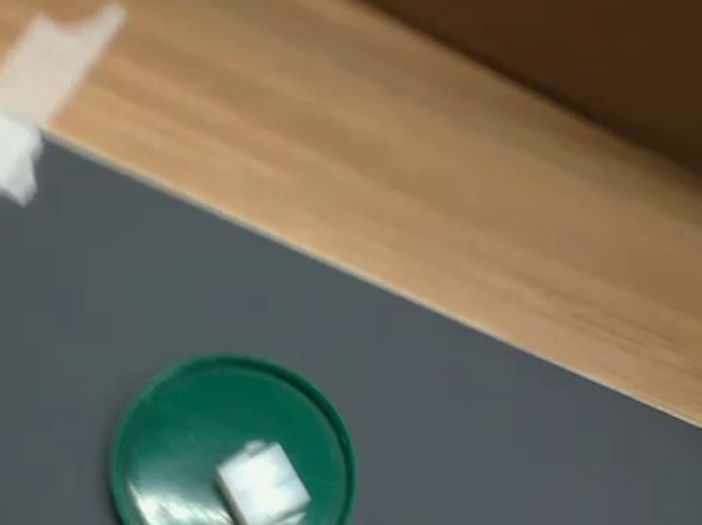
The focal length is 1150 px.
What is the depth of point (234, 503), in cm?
40.2
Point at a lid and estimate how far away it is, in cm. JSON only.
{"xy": [166, 468], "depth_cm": 41.1}
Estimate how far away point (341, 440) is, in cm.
42.8
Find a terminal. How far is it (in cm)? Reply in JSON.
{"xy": [263, 487], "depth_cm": 40.7}
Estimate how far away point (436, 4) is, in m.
0.534
